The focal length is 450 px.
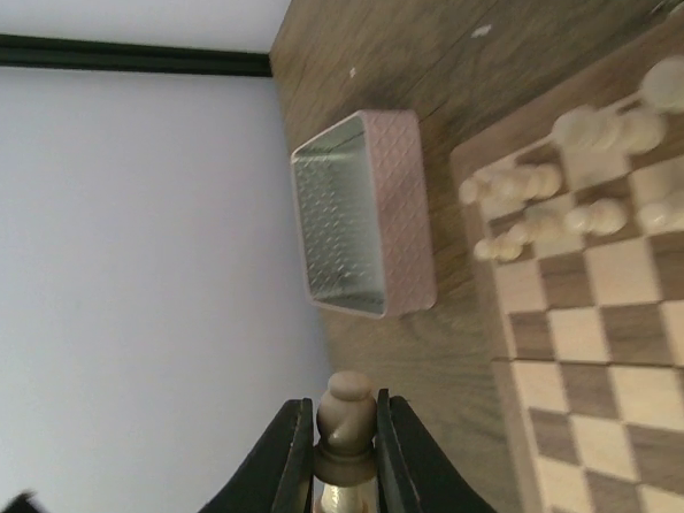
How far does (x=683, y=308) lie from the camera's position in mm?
191

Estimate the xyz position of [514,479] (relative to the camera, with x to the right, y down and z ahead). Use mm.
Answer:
(127, 164, 327)

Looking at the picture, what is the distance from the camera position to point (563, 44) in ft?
0.83

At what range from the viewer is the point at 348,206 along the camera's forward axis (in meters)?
0.50

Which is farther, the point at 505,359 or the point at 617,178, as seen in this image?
the point at 505,359

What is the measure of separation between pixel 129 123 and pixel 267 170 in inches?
8.22

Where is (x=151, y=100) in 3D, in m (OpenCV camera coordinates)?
(-0.284, -0.231, 0.662)

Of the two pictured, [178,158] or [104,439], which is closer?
[104,439]

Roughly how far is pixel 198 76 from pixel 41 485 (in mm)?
596

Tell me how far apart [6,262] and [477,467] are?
582mm

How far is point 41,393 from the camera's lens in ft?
1.74

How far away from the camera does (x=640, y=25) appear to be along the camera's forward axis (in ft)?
0.71

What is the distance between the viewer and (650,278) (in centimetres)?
20.1

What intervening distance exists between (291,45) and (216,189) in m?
0.23

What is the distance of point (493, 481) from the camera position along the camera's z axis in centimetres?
34.8

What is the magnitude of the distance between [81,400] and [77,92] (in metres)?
0.42

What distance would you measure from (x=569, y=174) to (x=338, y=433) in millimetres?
203

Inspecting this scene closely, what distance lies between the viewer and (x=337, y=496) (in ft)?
0.29

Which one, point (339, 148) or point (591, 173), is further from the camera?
point (339, 148)

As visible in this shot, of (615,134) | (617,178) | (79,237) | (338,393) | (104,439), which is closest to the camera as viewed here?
(338,393)

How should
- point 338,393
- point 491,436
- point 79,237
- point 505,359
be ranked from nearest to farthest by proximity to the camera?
point 338,393 < point 505,359 < point 491,436 < point 79,237

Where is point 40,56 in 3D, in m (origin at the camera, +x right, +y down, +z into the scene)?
(-0.403, -0.267, 0.593)

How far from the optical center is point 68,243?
0.58 m
